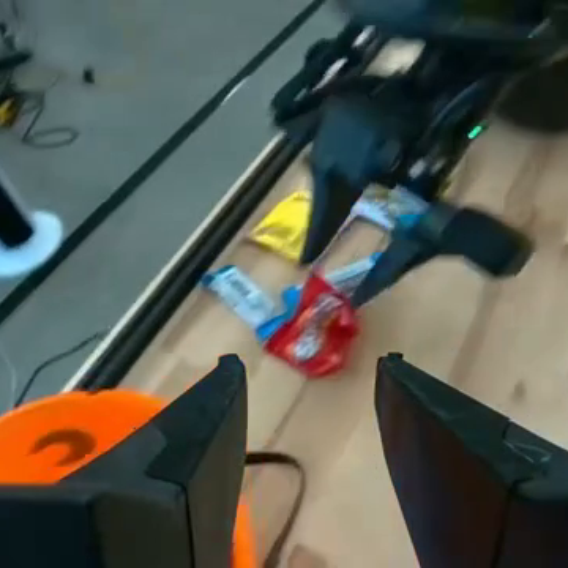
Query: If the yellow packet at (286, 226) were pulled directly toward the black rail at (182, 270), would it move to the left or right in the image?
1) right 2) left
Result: 2)
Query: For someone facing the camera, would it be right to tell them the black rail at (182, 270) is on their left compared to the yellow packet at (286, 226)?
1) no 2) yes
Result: 1)
